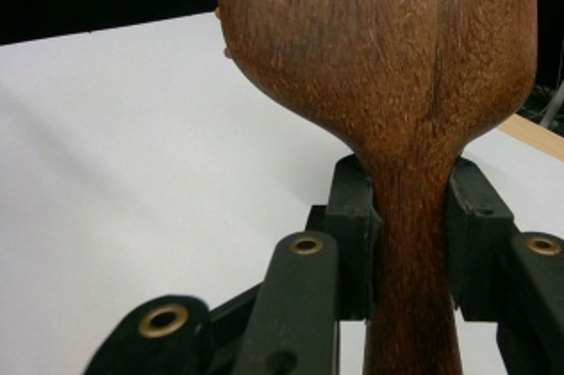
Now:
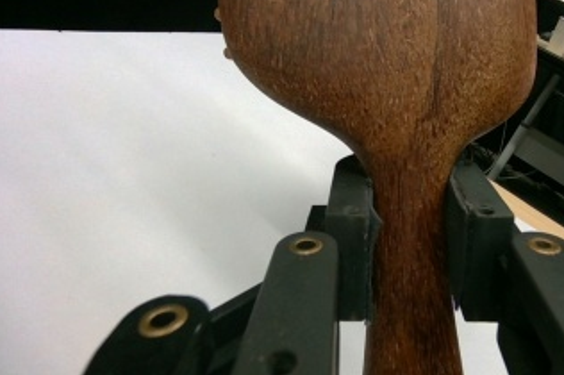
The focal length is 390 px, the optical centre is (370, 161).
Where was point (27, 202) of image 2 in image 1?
[73, 201]
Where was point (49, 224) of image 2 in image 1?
[92, 219]
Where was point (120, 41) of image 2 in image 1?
[145, 35]
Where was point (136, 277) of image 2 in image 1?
[171, 261]
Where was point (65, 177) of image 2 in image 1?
[103, 174]
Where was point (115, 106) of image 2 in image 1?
[143, 99]
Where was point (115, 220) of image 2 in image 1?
[149, 209]
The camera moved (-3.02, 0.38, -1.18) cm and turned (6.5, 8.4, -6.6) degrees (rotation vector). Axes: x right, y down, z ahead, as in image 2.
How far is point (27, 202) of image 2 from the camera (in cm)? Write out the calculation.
In image 1: (73, 201)
Lens distortion: small
With the camera's turn undone = (73, 201) rotated by (-6.5, -8.4, 6.6) degrees = (-41, 212)
Shift in x = -41 - 27 = -68 px
Pixels from centre = -41 - 370 = -411 px
Depth = (focal length × move right - pixels from centre × move ahead) / shift = (390 × (-3.02) - (-411) × (-1.18)) / (-68) = (-1177.8 - 484.98) / (-68) = -1662.78 / (-68) = 24.5 cm
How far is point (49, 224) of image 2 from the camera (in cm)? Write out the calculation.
In image 1: (92, 219)
Lens distortion: small
With the camera's turn undone = (92, 219) rotated by (-6.5, -8.4, 6.6) degrees = (-21, 235)
Shift in x = -21 - 49 = -70 px
Pixels from centre = -21 - 370 = -391 px
Depth = (focal length × move right - pixels from centre × move ahead) / shift = (390 × (-3.02) - (-391) × (-1.18)) / (-70) = (-1177.8 - 461.38) / (-70) = -1639.18 / (-70) = 23.4 cm
